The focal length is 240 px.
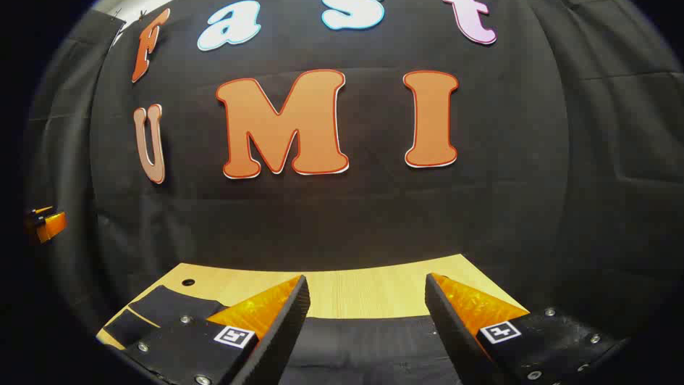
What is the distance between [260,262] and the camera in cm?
71.8

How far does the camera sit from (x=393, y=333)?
0.41 meters

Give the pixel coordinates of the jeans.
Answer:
(366, 359)

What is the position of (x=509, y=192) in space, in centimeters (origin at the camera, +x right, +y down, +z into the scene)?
(60.8, 1.2, 69.0)

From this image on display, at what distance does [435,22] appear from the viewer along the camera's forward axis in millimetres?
499

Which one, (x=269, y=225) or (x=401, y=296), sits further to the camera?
(x=269, y=225)

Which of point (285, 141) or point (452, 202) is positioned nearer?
point (285, 141)

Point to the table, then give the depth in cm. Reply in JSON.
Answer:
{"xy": [366, 290], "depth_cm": 61.5}

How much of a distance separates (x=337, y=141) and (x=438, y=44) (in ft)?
1.54

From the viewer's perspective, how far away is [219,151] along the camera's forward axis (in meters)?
0.57

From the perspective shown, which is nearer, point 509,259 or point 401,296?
point 401,296

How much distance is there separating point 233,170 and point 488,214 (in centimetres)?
85.0

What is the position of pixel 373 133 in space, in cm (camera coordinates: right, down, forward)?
(8.1, -17.7, 58.7)

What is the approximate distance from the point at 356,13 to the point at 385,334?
0.94 meters

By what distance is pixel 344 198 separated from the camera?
2.112ft

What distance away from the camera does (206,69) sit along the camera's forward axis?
0.50 meters

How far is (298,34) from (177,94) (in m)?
0.41

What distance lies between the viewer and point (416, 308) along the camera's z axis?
498mm

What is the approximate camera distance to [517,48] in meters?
0.53
